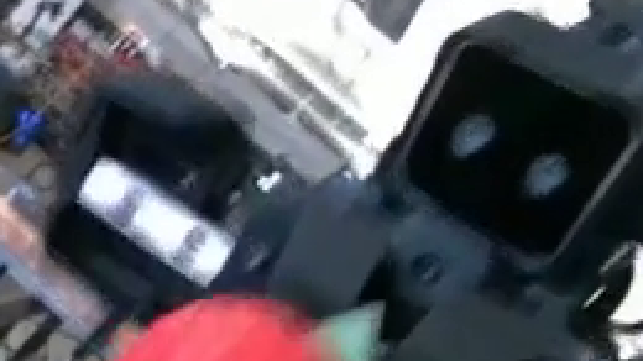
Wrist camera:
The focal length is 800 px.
How far off is the point at column 565, row 231 from whoever took this picture? Give it in metres. Digits only.
0.20
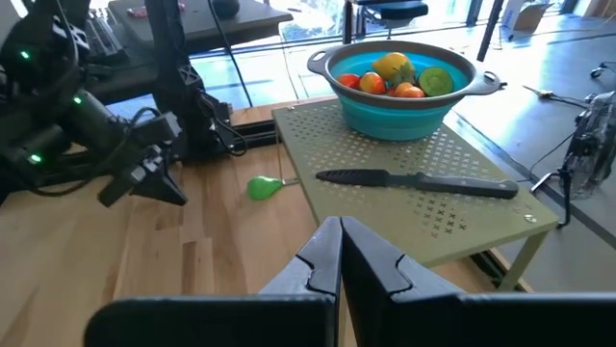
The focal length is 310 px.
How far off is the point at column 566, row 123 from whoever took this picture? Give it in metres. Digits only.
2.28
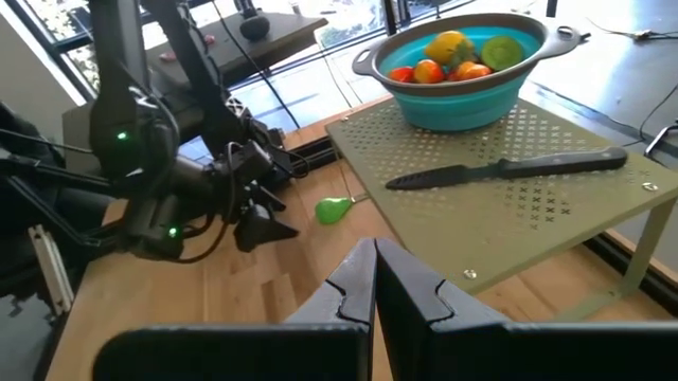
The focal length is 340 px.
How far off is the point at column 287, row 70 from whoever took this picture? Give it in metres. Digits only.
3.64
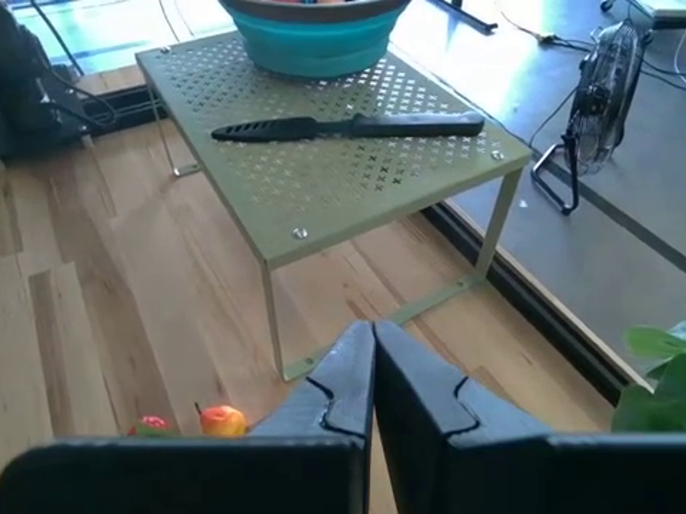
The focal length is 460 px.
How far off is the point at column 505, row 123 from whoever took this picture? Give it in metres. Digits only.
2.20
